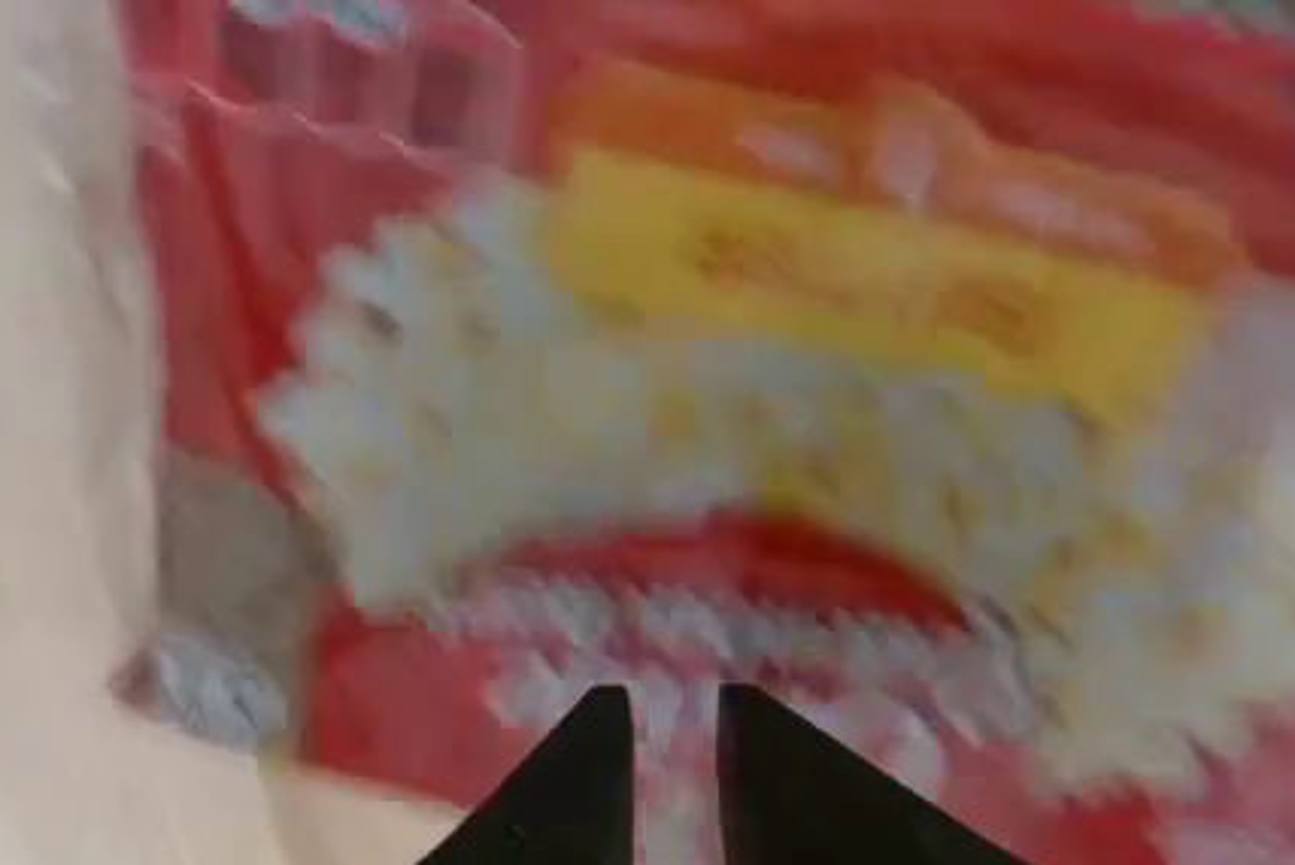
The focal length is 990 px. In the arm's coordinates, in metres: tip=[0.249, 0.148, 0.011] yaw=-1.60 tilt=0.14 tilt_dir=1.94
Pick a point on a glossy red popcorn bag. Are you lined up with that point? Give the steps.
Glossy red popcorn bag: at (923, 362)
Spot straight below the gripper: (693, 621)
Error right in the picture ≈ 0.025 m
Error up in the picture ≈ 0.036 m
Picture right, in the arm's axes = (cos(yaw), sin(yaw)) = (cos(-1.60), sin(-1.60)) = (-0.029, -1.000)
Picture up, in the arm's axes = (-sin(yaw), cos(yaw)) = (1.000, -0.029)
Move = error right × picture right + error up × picture up = 0.025 × (-0.029, -1.000) + 0.036 × (1.000, -0.029) = (0.035, -0.026) m
New position = tip + move = (0.249, 0.148) + (0.035, -0.026) = (0.284, 0.122) m
Length of the move = √(0.035² + (-0.026)²) = 0.044 m
Lined up (within 0.02 m)? 0.044 ≥ 0.02, so no
